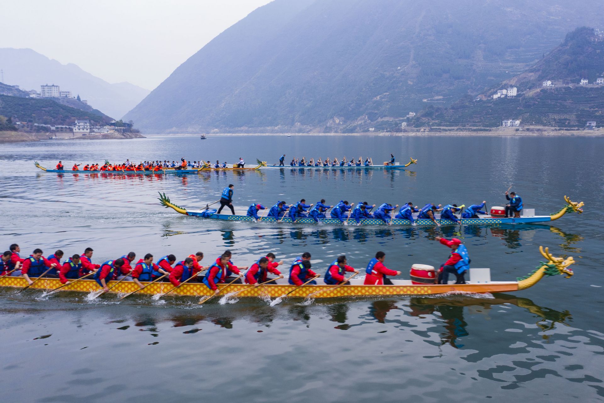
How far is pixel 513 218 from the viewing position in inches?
1137

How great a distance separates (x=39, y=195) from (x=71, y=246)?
76.8 ft

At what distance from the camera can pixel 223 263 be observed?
16.6m

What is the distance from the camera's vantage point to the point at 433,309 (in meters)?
15.5

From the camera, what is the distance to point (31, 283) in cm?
1764

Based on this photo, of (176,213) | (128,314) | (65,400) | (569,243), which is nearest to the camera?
(65,400)

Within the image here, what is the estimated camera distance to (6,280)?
17844 millimetres

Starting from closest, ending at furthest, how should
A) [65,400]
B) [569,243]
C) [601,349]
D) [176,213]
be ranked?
[65,400] → [601,349] → [569,243] → [176,213]

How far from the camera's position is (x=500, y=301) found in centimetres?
1612

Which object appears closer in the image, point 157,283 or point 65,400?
point 65,400

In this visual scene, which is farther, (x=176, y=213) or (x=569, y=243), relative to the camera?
(x=176, y=213)

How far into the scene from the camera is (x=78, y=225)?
30094 mm

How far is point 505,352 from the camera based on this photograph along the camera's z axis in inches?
497

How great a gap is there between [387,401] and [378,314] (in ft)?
16.2

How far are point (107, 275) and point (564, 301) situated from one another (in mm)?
18495

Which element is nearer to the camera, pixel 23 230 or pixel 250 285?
pixel 250 285

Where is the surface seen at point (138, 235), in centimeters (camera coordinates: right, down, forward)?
(-1102, 228, 2762)

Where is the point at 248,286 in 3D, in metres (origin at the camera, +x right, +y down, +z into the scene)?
(-2.14, 3.43, 16.56)

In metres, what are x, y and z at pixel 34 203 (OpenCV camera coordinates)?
(-25.45, 0.16, 39.03)

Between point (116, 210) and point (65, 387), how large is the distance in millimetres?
26775

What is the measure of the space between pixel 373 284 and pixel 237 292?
5.53m

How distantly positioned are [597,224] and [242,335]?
1095 inches

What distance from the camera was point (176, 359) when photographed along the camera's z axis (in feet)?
41.0
